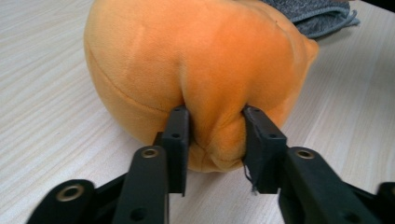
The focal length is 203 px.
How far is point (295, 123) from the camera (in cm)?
17.6
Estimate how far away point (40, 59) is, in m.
0.19
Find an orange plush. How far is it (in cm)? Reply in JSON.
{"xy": [200, 70], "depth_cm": 9.6}
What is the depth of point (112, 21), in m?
0.09
